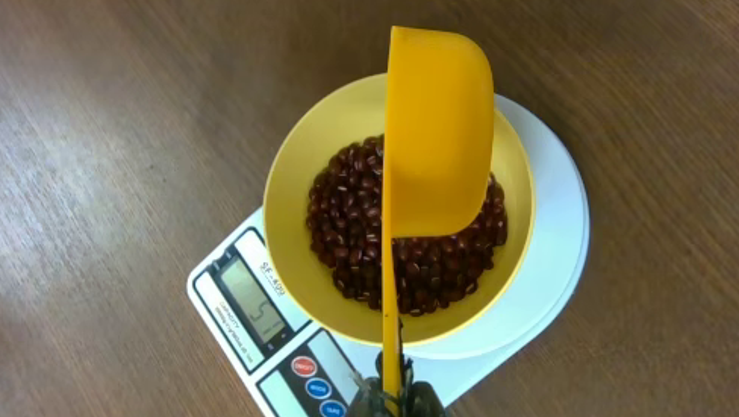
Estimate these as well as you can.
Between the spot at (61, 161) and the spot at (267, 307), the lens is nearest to the spot at (267, 307).
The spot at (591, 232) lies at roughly 266 millimeters from the camera.
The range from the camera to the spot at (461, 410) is 266 millimeters.
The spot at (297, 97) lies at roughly 330 millimeters from the camera.
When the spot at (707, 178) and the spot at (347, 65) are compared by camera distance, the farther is the spot at (347, 65).
